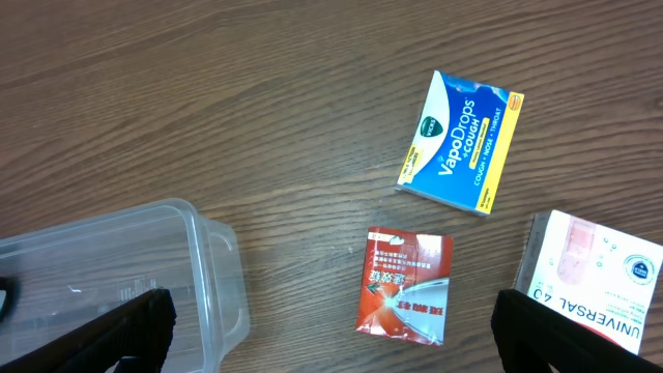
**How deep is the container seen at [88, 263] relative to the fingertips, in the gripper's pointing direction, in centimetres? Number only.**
20.9

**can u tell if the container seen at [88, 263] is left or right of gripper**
left

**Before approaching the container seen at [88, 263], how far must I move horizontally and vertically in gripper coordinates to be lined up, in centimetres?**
25.2 left; 14.8 down

